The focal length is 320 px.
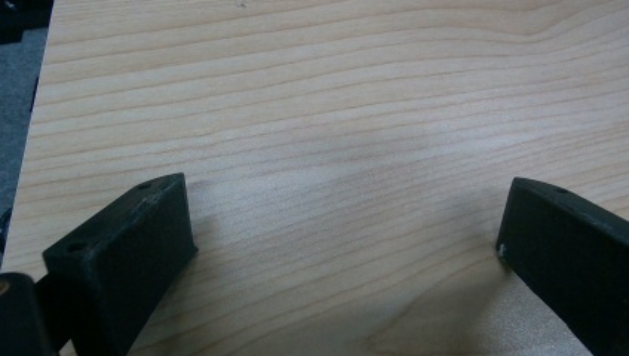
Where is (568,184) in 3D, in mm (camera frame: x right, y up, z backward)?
(85, -2, -107)

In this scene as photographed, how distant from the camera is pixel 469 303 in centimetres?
9.1

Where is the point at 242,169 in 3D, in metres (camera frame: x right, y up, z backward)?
(-0.024, 0.003, -0.109)

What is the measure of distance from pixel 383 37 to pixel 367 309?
4.19 inches

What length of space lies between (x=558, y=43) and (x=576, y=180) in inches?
2.55

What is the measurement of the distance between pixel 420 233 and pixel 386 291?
21 millimetres

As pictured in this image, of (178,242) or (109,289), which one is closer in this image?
(109,289)

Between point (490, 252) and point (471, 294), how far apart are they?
0.01 meters

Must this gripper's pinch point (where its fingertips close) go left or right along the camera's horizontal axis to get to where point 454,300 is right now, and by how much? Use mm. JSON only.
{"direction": "right", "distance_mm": 30}

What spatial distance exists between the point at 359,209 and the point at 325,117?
37mm

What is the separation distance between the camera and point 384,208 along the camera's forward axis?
0.10 m

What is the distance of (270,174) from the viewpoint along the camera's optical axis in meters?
0.11

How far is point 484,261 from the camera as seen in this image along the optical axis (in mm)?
96

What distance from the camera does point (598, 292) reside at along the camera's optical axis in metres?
0.06

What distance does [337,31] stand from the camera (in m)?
0.14

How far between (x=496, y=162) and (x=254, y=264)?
87 millimetres

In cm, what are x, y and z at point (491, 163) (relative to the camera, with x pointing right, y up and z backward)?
(6.1, 0.5, -11.0)

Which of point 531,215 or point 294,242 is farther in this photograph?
point 294,242

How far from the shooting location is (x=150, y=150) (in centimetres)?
11.2

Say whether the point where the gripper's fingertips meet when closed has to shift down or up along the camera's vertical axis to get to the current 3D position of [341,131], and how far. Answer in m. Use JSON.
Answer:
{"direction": "up", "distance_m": 0.024}

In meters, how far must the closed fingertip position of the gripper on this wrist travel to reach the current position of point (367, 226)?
0.02

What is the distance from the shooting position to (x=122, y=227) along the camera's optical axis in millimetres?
61

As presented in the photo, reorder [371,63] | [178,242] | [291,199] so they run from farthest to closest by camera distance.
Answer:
[371,63] > [291,199] > [178,242]

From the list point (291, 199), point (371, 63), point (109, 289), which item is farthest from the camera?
point (371, 63)

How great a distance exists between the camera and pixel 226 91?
0.402 feet

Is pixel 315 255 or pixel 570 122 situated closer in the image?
pixel 315 255

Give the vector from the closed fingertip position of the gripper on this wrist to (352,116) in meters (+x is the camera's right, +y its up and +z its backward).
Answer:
(0.004, 0.030, -0.004)
